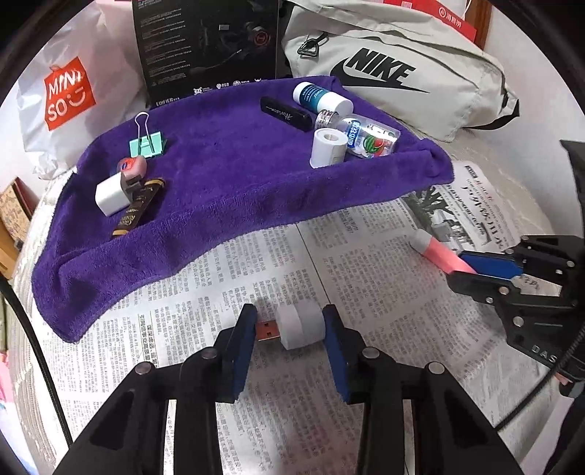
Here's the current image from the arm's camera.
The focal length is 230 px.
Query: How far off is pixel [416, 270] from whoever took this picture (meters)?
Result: 0.144 meters
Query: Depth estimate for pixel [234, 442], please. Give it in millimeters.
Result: 85 millimeters
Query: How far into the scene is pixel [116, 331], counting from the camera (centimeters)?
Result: 11.2 centimeters
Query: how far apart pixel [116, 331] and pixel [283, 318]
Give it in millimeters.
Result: 116 millimeters
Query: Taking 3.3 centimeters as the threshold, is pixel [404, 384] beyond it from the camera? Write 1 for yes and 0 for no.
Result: 1
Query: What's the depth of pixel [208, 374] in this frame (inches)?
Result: 2.7 inches
